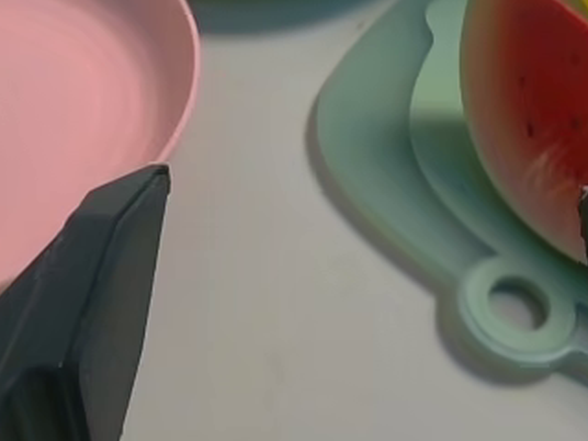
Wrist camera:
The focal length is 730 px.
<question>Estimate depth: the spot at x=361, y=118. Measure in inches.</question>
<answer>10.8</answer>
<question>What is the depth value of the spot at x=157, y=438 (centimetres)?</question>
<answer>20.5</answer>
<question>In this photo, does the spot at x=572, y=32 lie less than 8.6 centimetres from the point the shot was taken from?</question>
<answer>No</answer>
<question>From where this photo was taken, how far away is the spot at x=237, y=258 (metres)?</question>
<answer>0.239</answer>
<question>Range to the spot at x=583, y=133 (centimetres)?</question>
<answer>21.2</answer>
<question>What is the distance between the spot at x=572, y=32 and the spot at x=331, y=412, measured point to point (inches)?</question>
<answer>5.2</answer>
